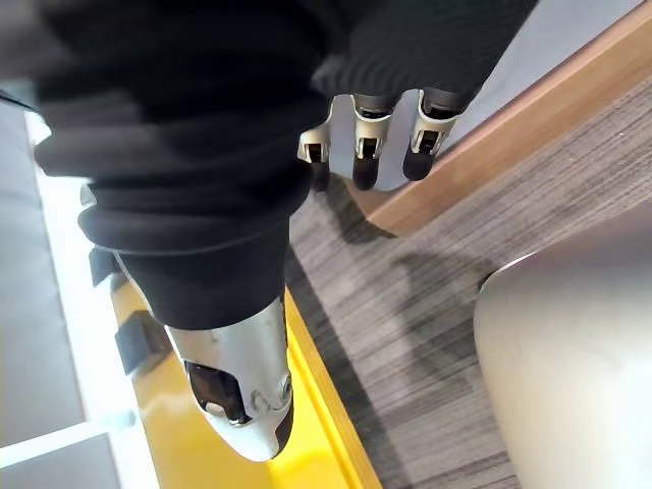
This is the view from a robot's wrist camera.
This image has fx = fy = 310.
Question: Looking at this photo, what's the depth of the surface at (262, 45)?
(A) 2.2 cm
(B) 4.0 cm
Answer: B

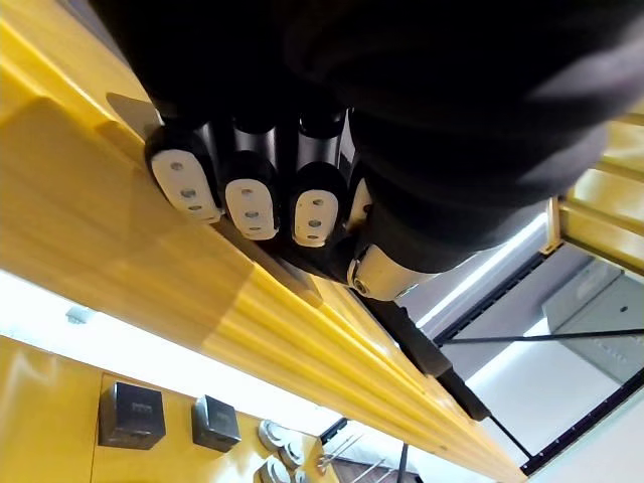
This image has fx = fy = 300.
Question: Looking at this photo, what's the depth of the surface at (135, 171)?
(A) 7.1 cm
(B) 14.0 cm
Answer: A

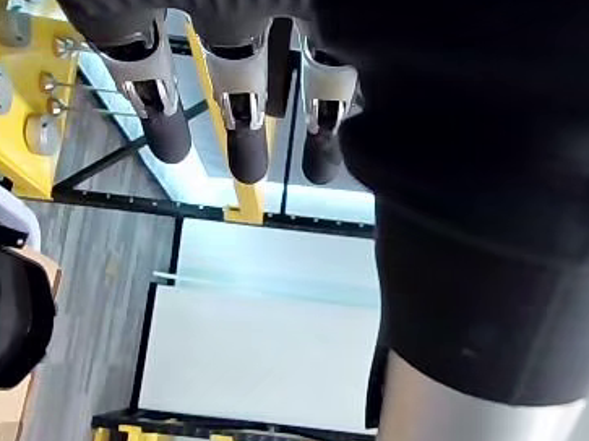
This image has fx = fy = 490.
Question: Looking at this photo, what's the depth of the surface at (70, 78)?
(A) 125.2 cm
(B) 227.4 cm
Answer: A

